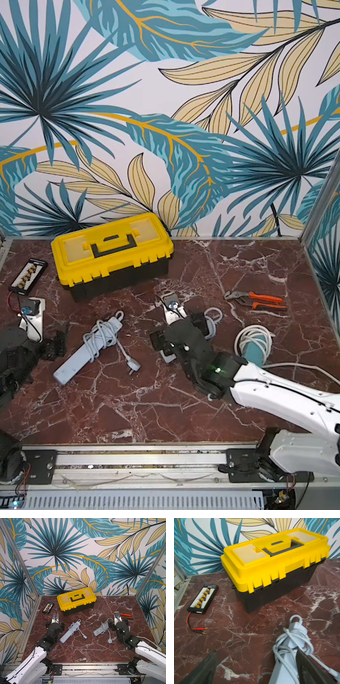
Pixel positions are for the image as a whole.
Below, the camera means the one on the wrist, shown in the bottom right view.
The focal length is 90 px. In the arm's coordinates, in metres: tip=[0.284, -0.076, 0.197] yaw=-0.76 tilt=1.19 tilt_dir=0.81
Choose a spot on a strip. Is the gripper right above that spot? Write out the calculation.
Strip: at (284, 667)
Spot straight below the gripper: (256, 674)
Error right in the picture ≈ 0.062 m
Error up in the picture ≈ 0.007 m
Picture right, in the arm's axes = (cos(yaw), sin(yaw)) = (cos(-0.76), sin(-0.76)) = (0.725, -0.689)
Picture up, in the arm's axes = (-sin(yaw), cos(yaw)) = (0.689, 0.725)
Move = error right · picture right + error up · picture up = 0.062 · (0.725, -0.689) + 0.007 · (0.689, 0.725) = (0.050, -0.038) m
Target = tip + move = (0.284, -0.076) + (0.050, -0.038) = (0.334, -0.114) m
Distance to move = √(0.050² + (-0.038)²) = 0.063 m
Lined up (within 0.02 m)? 0.063 ≥ 0.02, so no
